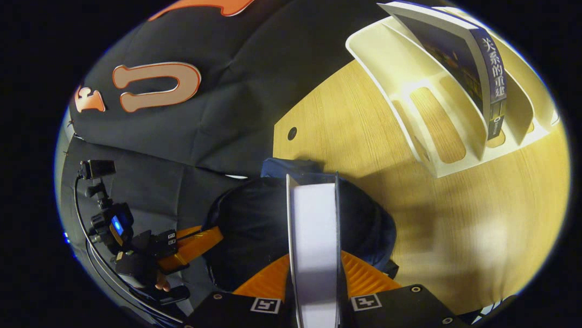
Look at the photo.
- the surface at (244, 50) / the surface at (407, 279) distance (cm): 67.3
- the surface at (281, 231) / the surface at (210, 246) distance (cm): 12.8
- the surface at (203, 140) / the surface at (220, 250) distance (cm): 57.9
